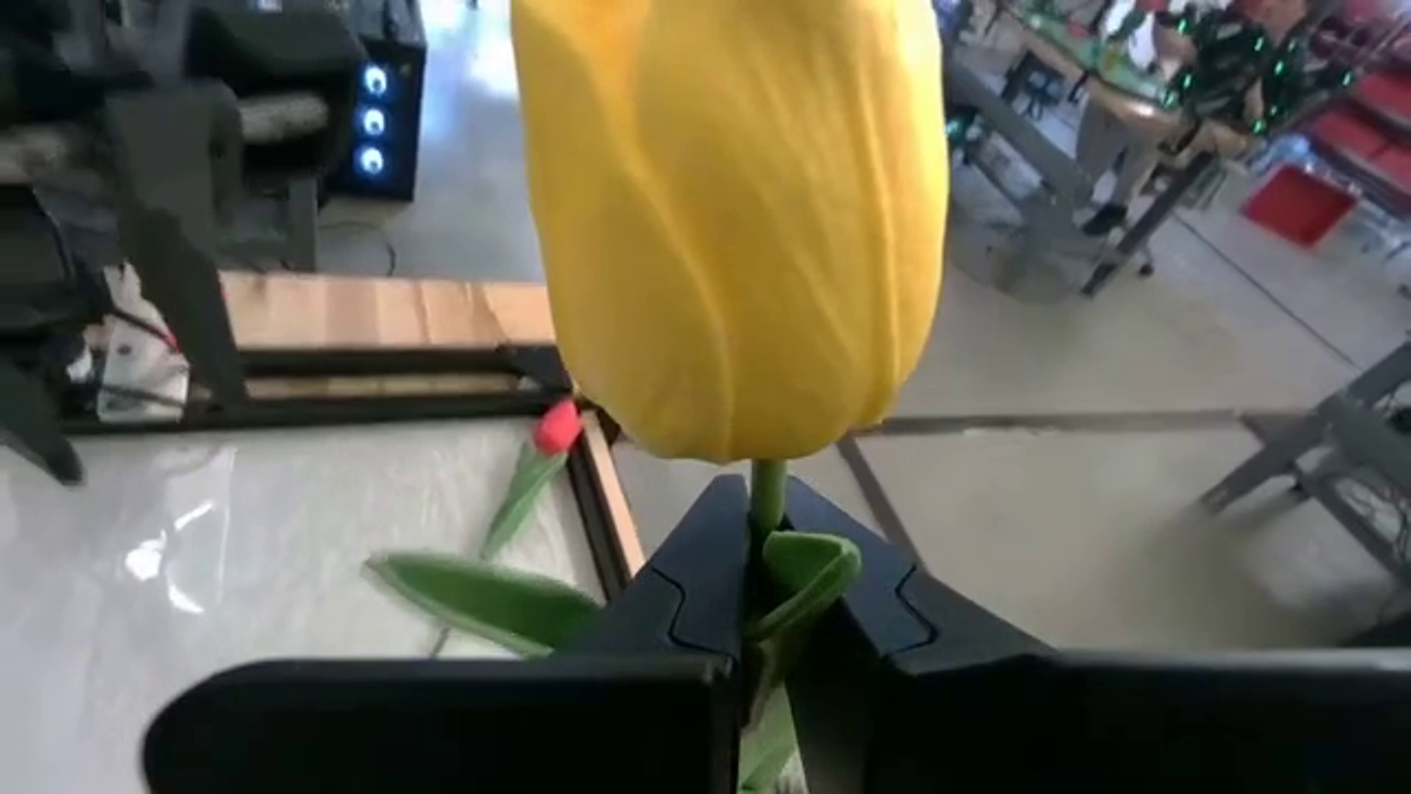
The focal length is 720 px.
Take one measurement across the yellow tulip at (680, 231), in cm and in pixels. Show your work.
Actual size ≈ 4.6 cm
Endpoints: (539, 231), (944, 231)
Size in pixels = 944 − 539 = 405 px
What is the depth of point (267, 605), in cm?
46.9
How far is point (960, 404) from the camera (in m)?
2.47
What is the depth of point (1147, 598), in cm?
209.8
